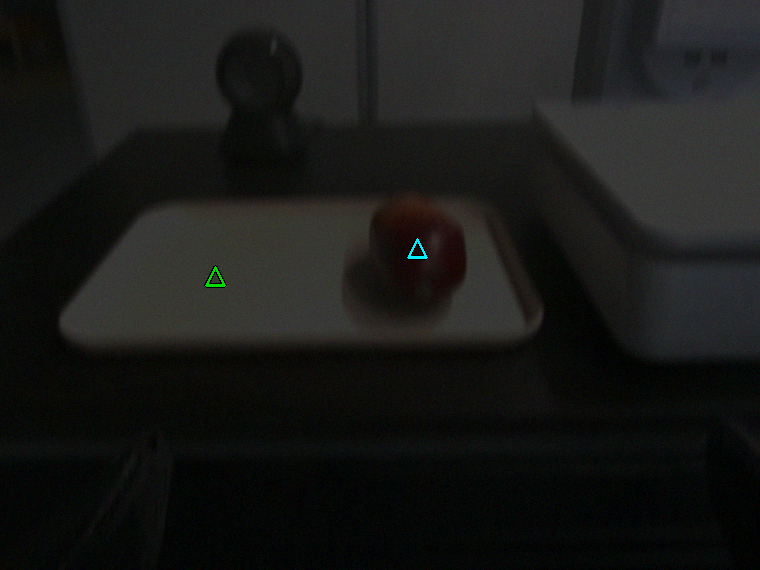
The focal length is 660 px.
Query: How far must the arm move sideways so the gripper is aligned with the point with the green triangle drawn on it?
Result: Left 0.123 m.
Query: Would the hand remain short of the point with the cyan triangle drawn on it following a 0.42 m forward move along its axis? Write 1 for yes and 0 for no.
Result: 0
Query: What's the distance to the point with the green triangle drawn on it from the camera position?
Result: Approx. 0.478 m.
